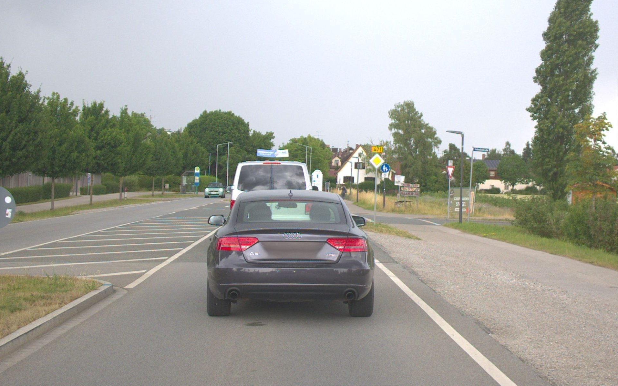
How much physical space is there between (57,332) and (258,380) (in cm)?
328

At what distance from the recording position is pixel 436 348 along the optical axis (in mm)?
10027

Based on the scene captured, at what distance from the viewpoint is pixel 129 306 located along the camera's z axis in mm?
13038

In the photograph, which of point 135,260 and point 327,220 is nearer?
point 327,220

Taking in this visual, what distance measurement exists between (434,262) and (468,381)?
13.4 m

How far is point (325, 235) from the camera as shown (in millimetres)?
11118

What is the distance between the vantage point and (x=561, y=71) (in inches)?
2355

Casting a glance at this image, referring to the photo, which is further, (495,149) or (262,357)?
(495,149)

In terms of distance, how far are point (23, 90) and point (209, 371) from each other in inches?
1780

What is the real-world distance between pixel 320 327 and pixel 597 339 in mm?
2834

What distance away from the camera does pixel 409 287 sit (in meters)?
15.7

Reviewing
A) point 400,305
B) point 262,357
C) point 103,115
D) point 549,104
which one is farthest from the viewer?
point 103,115

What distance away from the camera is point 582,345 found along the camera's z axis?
1086 cm

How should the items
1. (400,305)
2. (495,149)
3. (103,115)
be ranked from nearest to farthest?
(400,305)
(495,149)
(103,115)

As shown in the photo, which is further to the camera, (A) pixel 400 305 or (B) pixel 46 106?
(B) pixel 46 106

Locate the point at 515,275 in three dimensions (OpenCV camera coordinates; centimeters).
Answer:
(379, 150, 2036)

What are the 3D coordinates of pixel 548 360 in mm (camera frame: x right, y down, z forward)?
(2157, 1497, 9982)

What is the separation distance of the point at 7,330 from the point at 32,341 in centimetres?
40

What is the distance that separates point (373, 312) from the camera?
1162 centimetres

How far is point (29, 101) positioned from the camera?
51419 mm

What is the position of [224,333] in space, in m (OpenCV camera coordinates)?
(-0.83, 1.38, 10.94)

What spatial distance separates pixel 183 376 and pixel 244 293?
2758mm

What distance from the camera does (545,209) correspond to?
43796mm
